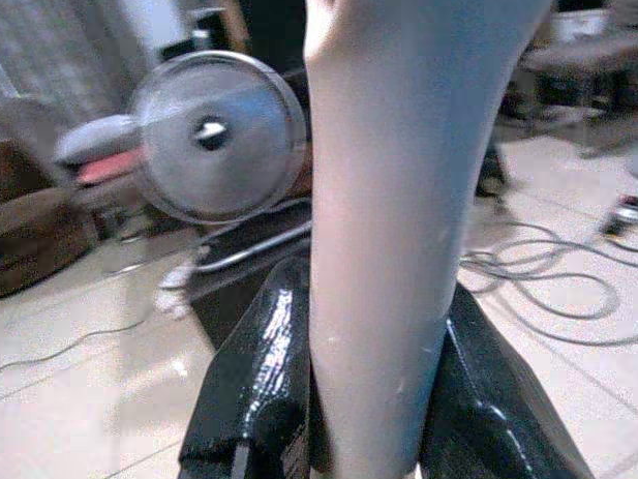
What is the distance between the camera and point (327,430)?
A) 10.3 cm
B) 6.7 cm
B)
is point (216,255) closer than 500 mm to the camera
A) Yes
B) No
B)
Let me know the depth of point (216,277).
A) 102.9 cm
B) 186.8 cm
A)
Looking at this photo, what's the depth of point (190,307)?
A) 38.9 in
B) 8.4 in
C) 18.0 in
A)
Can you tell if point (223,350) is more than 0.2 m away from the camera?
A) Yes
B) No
B)
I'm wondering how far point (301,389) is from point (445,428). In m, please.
0.022 m.
